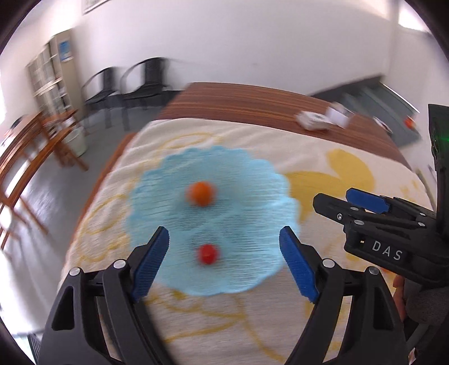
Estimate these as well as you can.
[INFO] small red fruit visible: True.
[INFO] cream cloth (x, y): (196, 317)
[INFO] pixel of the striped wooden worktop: (252, 104)
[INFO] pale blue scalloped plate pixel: (247, 179)
